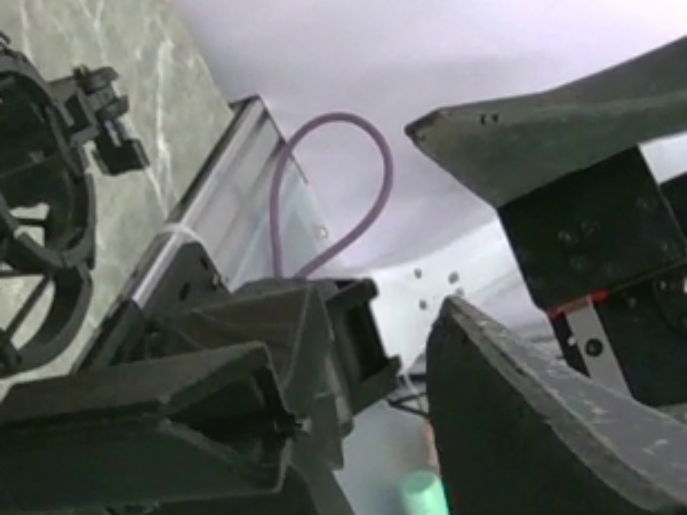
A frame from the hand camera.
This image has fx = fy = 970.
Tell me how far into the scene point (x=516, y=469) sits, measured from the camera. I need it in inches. 4.2 in.
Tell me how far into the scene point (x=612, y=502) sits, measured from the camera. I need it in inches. 3.2 in.
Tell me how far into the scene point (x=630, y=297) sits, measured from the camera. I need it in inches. 12.6 in.
